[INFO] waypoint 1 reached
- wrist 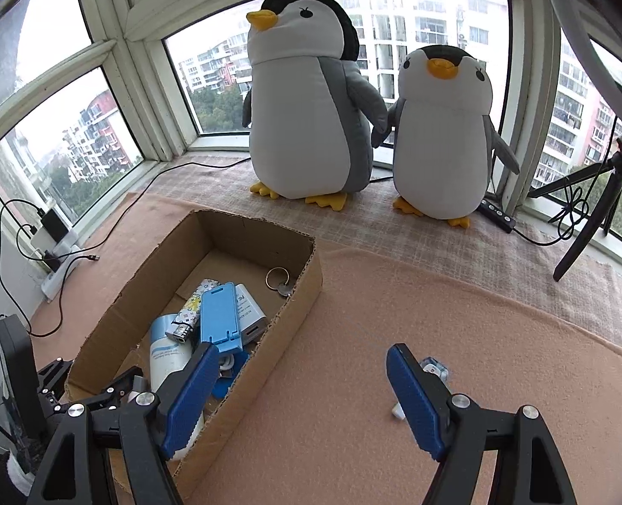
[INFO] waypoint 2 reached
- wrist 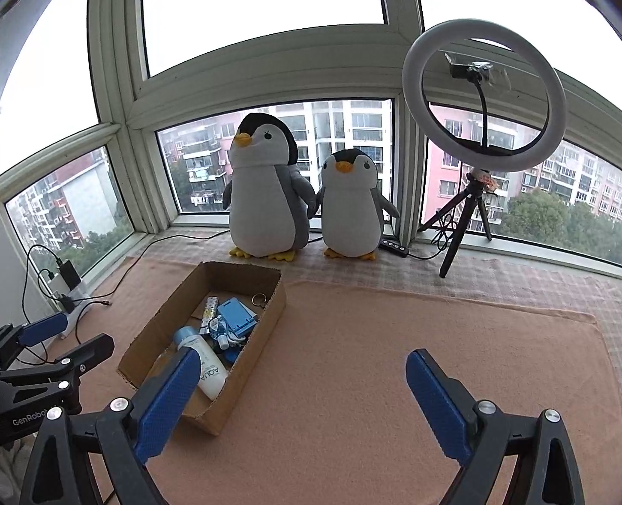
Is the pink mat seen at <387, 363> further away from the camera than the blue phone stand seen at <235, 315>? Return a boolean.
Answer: False
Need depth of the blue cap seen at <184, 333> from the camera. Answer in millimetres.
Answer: Roughly 357 millimeters.
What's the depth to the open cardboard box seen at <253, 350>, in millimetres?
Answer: Close to 330 millimeters.
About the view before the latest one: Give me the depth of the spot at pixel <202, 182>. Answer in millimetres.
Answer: Depth: 468 millimeters.
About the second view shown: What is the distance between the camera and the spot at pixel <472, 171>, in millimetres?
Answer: Somewhere near 393 millimeters.
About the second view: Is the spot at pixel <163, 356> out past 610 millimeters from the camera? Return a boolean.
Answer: False
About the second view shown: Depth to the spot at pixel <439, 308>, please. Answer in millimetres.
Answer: About 400 millimeters.
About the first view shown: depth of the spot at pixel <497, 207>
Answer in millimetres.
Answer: I'd say 313 millimeters.
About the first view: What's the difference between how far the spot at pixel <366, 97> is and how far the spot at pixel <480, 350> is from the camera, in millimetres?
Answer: 67 millimeters.
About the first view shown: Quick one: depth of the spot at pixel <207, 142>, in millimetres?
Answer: That's 562 millimeters.
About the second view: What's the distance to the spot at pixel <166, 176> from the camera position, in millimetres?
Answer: I'd say 708 millimeters.
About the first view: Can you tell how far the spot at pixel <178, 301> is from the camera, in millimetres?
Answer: Maybe 278 millimeters.
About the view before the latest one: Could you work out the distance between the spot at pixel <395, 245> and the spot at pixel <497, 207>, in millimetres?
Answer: That's roughly 185 millimeters.
